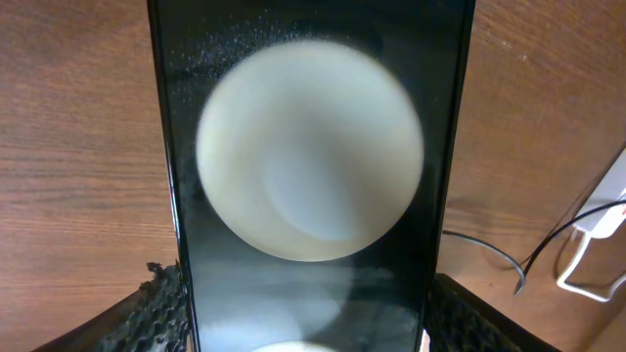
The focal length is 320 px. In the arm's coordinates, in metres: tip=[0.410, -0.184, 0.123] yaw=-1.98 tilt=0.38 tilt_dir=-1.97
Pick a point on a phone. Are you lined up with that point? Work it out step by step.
Phone: pixel (344, 304)
Spot straight below the gripper: (310, 288)
Offset right in the picture ≈ 0.006 m
Offset up in the picture ≈ 0.001 m
Picture right, in the arm's axes = (cos(yaw), sin(yaw)) = (cos(-1.98), sin(-1.98)) = (-0.398, -0.917)
Picture up, in the arm's axes = (-sin(yaw), cos(yaw)) = (0.917, -0.398)
Move = offset right · picture right + offset up · picture up = 0.006 · (-0.398, -0.917) + 0.001 · (0.917, -0.398) = (-0.001, -0.006) m
New position = tip + move = (0.410, -0.184) + (-0.001, -0.006) = (0.409, -0.190) m
Length of the move = √((-0.001)² + (-0.006)²) = 0.006 m
Lined up (within 0.02 m)? 0.006 < 0.02, so yes
